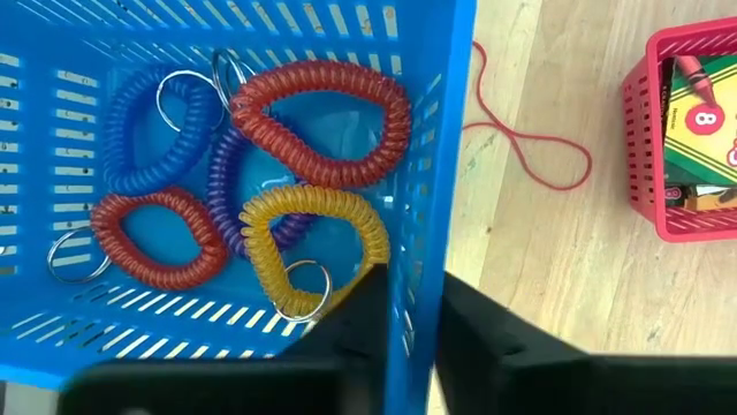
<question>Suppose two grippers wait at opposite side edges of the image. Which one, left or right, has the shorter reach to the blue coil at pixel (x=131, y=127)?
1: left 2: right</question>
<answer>1</answer>
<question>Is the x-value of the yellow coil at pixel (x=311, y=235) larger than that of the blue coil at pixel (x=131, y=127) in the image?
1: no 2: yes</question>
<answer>2</answer>
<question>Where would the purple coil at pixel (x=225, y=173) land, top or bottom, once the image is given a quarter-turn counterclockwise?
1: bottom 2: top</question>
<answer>1</answer>
